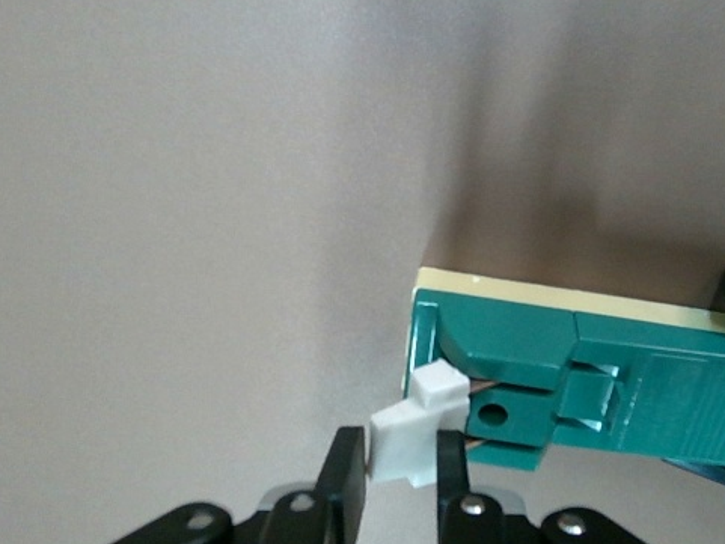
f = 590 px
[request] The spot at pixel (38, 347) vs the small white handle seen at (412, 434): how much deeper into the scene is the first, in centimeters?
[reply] That's about 8.9 cm.
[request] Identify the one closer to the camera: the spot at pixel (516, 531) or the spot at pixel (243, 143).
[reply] The spot at pixel (516, 531) is in front.
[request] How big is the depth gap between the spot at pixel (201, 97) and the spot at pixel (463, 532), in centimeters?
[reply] Looks like 8.4 cm.
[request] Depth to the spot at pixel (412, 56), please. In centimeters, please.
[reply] Close to 17.4 cm.
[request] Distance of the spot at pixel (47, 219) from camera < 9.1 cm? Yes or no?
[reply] no
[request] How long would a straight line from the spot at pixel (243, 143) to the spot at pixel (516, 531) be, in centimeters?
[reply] Estimated: 14.2 cm.
